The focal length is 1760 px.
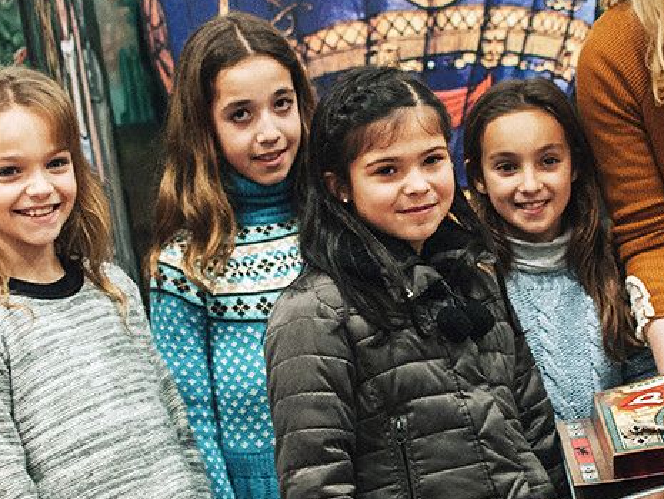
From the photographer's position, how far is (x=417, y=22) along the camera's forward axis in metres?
4.06

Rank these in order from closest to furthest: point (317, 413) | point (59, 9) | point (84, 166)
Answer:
point (317, 413)
point (84, 166)
point (59, 9)

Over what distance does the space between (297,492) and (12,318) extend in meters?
0.61

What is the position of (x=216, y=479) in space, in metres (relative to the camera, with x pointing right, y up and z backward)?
(-0.21, -0.42, -3.23)

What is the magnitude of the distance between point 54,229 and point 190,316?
12.7 inches

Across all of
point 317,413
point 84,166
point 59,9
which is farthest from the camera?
point 59,9

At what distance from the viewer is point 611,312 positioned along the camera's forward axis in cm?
321

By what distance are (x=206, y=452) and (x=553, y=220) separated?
0.77 metres

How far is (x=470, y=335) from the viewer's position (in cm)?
287

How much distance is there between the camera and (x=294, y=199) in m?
3.30

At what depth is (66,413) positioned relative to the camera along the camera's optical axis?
2987 mm

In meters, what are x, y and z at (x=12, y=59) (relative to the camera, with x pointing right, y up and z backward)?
(-0.82, 0.49, -4.61)

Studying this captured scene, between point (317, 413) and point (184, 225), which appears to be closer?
point (317, 413)

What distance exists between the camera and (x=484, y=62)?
4083mm

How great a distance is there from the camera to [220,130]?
3.28 metres

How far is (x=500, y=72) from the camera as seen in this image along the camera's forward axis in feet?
13.4

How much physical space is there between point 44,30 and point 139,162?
0.62 meters

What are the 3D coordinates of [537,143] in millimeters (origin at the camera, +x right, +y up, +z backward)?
(380, 196, -3235)

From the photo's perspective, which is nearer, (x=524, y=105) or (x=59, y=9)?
(x=524, y=105)

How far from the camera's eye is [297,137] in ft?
10.8

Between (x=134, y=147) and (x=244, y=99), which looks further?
(x=134, y=147)

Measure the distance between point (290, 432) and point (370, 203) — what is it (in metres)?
0.42

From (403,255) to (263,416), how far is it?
51 cm
